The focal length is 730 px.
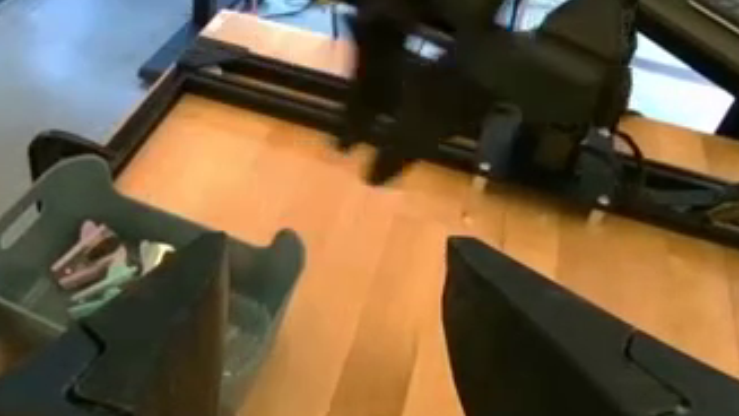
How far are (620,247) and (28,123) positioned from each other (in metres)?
1.707

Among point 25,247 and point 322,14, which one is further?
point 322,14

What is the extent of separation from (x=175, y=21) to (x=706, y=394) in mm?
2522

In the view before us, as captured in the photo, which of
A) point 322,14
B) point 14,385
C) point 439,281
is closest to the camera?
point 14,385

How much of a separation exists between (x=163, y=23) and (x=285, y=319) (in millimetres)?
2056

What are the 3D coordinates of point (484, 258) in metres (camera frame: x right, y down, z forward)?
(0.015, 0.006, 0.101)

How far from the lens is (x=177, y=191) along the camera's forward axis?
63.5cm

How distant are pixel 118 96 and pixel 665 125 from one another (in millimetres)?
1647

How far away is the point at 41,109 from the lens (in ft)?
6.438

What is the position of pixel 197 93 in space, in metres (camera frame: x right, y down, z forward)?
(-0.179, -0.118, 0.737)

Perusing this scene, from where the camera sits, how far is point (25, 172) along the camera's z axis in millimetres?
1767

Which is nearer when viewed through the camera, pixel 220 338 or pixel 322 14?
pixel 220 338

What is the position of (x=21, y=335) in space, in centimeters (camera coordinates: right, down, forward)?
(-22.5, 8.3, 45.4)

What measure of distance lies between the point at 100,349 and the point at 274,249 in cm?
46.1

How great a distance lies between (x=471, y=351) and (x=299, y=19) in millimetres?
2539

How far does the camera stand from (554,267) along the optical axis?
0.649 m

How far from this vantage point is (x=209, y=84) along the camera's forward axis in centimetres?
73.3

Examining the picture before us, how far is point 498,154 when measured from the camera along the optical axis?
71.0cm

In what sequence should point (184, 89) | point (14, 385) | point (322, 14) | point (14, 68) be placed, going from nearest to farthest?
point (14, 385) < point (184, 89) < point (14, 68) < point (322, 14)

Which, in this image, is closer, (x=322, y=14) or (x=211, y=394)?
(x=211, y=394)

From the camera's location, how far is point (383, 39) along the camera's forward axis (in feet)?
1.296

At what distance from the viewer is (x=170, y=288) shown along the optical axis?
84 millimetres

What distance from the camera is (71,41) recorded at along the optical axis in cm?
221.1
